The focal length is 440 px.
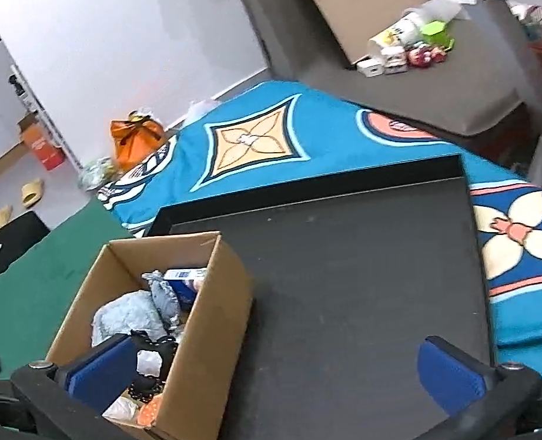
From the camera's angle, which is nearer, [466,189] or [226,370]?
[226,370]

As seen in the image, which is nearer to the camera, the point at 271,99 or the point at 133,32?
the point at 271,99

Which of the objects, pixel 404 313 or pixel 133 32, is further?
pixel 133 32

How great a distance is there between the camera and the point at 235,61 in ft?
5.56

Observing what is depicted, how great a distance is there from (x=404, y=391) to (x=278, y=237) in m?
0.23

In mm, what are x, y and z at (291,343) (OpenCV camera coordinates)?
(18, 113, 391)

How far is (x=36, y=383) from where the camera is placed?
0.08 metres

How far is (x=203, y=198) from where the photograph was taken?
21.71 inches

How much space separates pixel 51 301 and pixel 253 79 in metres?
1.41

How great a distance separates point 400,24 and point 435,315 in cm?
62.8

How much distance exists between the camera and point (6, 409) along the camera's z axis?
0.241 ft

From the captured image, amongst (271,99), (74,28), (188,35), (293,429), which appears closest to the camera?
(293,429)

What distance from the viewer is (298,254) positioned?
46.5cm

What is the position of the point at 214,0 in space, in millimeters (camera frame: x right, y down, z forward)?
(-217, -843, 1532)

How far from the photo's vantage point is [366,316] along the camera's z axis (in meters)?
0.38

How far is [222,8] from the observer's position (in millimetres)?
1564

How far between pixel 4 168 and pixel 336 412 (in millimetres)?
2640

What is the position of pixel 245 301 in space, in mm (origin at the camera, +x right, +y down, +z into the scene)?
(-24, 74, 400)

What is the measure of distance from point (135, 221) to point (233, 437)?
38.2cm

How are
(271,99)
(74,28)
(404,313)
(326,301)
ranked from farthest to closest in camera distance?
(74,28) → (271,99) → (326,301) → (404,313)

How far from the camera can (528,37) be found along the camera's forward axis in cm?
45.1

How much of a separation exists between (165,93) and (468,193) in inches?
54.97

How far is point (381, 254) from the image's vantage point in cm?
42.2
